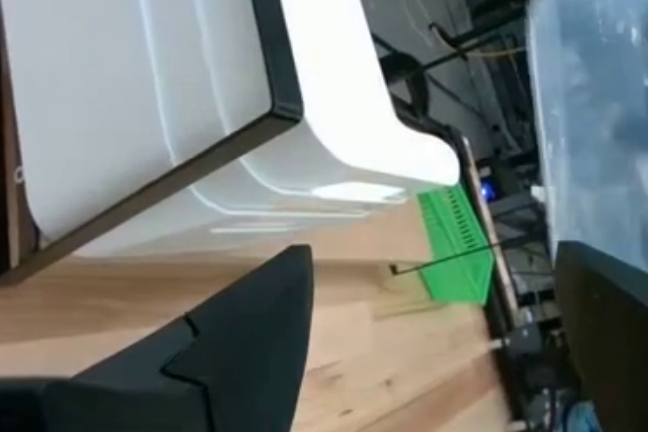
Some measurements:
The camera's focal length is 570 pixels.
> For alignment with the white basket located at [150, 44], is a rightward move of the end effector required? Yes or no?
no
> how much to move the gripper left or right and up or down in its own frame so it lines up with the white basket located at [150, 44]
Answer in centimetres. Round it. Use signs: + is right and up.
-8, 3
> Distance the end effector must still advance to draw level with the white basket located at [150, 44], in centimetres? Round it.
8
